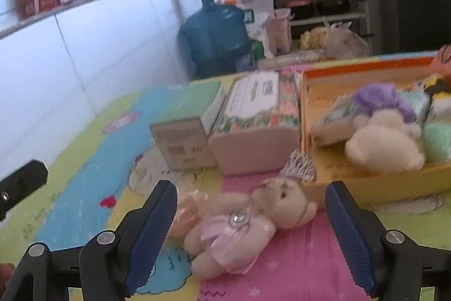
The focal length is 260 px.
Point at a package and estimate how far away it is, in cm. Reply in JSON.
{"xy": [181, 130], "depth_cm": 26.3}
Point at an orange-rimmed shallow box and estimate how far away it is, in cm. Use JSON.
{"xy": [321, 84], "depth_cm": 37.8}
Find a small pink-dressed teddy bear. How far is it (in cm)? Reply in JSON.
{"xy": [238, 226], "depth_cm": 17.8}
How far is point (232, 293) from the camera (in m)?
0.155
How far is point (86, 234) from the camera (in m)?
0.226
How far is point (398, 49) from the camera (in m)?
1.696
